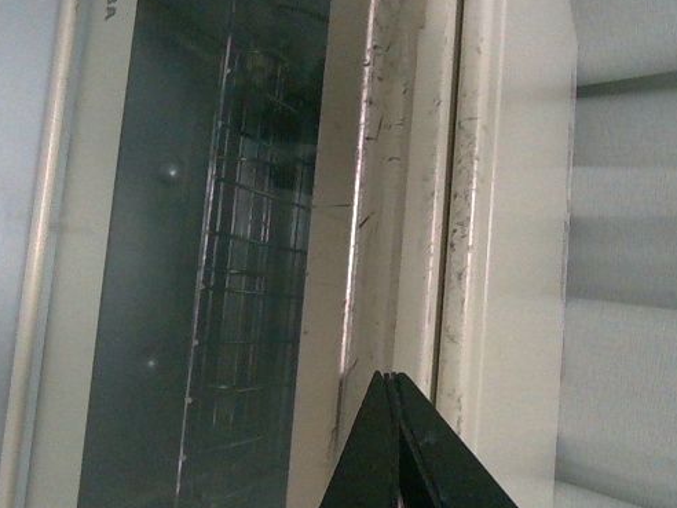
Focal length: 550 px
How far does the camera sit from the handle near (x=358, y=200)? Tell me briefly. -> From the lens, the handle near (x=358, y=200) is about 11.0 cm away.
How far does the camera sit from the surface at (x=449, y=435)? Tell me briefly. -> From the lens, the surface at (x=449, y=435) is about 7.9 cm away.
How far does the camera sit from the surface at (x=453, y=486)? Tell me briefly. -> From the lens, the surface at (x=453, y=486) is about 7.0 cm away.
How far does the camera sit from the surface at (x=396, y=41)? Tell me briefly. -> From the lens, the surface at (x=396, y=41) is about 12.3 cm away.
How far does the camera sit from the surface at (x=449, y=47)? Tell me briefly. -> From the lens, the surface at (x=449, y=47) is about 13.1 cm away.
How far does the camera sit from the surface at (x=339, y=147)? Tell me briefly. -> From the lens, the surface at (x=339, y=147) is about 11.2 cm away.
